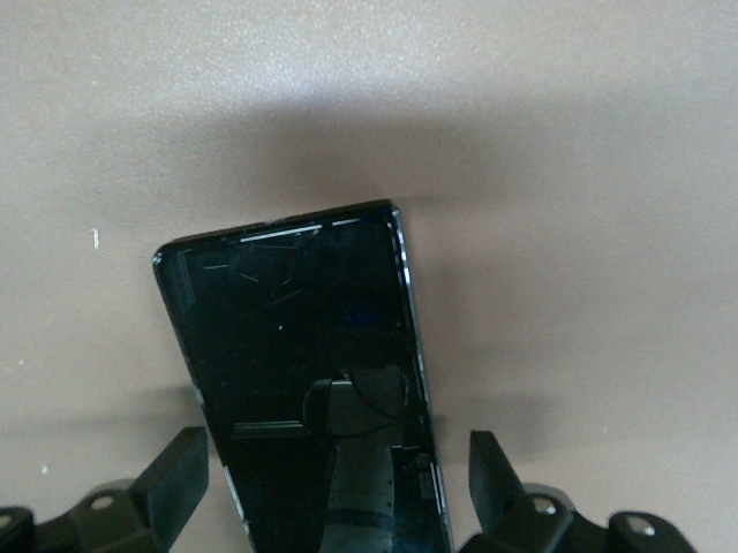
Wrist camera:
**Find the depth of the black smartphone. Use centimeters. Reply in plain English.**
The distance between the camera and the black smartphone comes out to 13.1 cm.

